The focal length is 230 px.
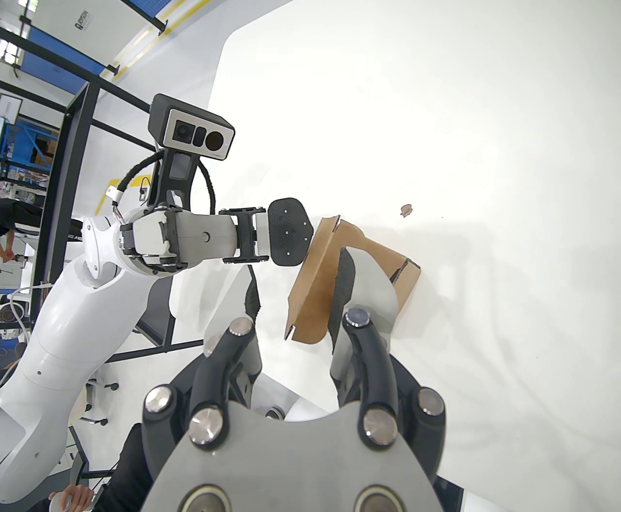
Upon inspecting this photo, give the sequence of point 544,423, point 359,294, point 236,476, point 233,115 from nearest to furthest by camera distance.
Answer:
1. point 236,476
2. point 359,294
3. point 544,423
4. point 233,115

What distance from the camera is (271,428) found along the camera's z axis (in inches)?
2.26

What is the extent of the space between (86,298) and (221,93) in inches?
17.08

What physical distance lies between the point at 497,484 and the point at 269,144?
18.60 inches

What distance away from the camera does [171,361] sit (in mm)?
1253

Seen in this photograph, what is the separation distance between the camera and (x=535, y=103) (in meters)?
0.19

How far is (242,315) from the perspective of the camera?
86 millimetres

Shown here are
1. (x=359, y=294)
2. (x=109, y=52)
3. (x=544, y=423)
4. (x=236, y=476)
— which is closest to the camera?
(x=236, y=476)

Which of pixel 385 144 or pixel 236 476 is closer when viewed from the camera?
pixel 236 476

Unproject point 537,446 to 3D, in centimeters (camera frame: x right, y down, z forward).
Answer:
(18.9, 15.4, 16.6)

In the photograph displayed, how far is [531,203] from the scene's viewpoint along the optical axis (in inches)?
7.50

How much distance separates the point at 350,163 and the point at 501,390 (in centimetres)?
27.6

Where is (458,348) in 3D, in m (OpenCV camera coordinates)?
(0.141, 0.086, 0.208)

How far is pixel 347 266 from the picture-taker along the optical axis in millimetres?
106

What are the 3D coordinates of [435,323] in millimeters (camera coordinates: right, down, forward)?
(126, 67, 222)

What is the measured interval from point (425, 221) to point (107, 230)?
33.5 centimetres

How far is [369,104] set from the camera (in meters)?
0.29

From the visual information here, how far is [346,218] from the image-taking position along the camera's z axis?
0.29 metres

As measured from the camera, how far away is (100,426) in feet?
5.21

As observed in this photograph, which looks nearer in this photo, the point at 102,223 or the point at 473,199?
the point at 473,199

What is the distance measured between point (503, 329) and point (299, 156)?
1.011ft

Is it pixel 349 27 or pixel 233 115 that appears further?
pixel 233 115

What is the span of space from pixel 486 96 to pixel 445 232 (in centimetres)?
14.6
